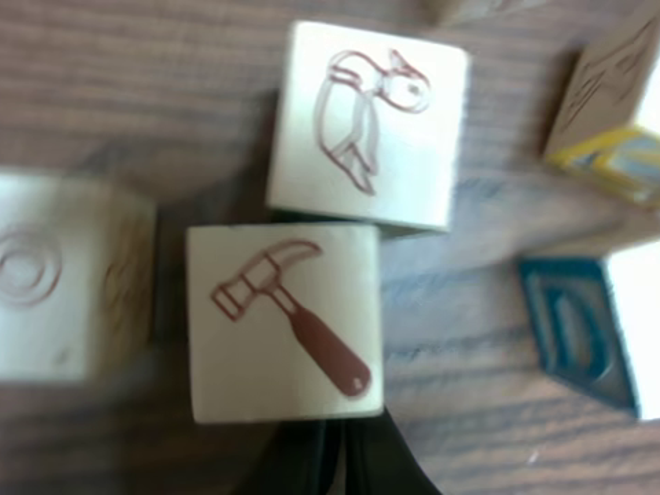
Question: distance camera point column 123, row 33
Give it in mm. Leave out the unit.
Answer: 99

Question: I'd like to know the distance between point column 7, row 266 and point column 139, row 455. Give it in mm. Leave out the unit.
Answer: 53

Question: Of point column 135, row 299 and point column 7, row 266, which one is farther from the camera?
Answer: point column 135, row 299

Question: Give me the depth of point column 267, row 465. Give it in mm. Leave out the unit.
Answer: 61

